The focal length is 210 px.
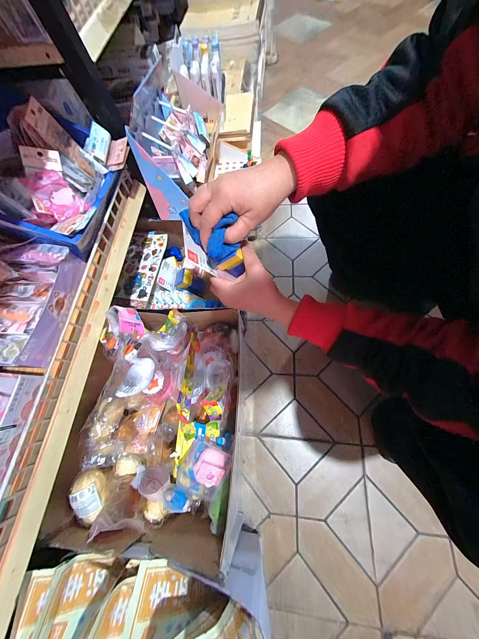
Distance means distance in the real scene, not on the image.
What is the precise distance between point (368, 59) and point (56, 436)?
1811 mm

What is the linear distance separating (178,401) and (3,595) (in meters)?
0.29

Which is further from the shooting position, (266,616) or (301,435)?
(301,435)

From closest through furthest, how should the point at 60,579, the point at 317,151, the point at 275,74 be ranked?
the point at 317,151 → the point at 60,579 → the point at 275,74

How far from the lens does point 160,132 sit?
516mm

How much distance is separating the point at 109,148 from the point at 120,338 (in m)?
0.36

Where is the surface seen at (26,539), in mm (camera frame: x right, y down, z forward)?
(-287, 297, 283)

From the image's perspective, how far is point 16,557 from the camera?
27.2cm

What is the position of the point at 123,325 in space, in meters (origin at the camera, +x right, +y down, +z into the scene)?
(-0.223, 0.011, 0.404)

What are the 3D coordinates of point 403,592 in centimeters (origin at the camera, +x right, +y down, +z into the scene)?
(31.0, 51.7, 39.9)

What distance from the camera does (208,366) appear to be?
46.4 centimetres

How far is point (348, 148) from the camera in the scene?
0.23 metres

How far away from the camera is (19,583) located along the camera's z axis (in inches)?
10.68

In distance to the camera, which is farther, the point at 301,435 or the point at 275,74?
the point at 275,74

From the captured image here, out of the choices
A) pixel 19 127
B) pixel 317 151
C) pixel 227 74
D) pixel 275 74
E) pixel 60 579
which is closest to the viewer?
pixel 317 151

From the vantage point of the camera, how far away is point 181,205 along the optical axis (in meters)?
0.52

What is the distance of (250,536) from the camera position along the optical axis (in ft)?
1.38

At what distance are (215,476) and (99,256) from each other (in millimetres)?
475

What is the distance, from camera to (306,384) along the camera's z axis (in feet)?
1.80

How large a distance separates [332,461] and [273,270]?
0.52 metres

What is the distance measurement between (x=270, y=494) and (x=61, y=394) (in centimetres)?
46.7

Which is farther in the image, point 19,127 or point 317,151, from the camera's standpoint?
point 19,127

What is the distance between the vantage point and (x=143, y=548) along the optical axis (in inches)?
13.27
